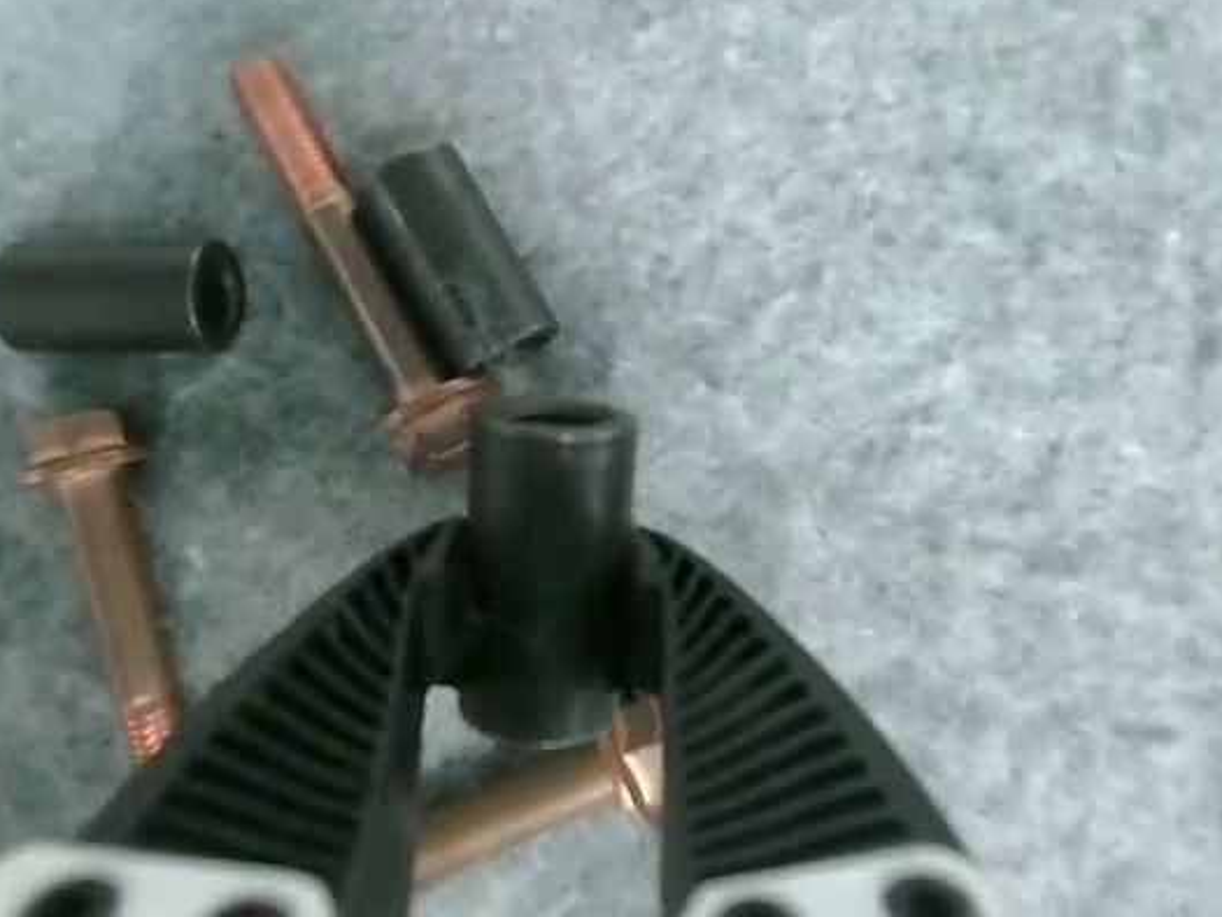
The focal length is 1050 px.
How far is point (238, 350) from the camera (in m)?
0.17
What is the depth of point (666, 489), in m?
0.16
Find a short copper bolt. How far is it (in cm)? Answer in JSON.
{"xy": [578, 783], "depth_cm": 15.1}
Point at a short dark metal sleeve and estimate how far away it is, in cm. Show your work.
Position in the image: (101, 299)
Edge pixels: (116, 243), (116, 352)
Size in pixels = 352 - 243 = 109 px
Physical size: about 1.7 cm
Distance = focal length * physical size / size in pixels = 1050 * 1.7 / 109 = 16.4 cm
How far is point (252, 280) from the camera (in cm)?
17.3
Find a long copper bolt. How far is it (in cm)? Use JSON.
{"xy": [80, 452], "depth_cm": 15.9}
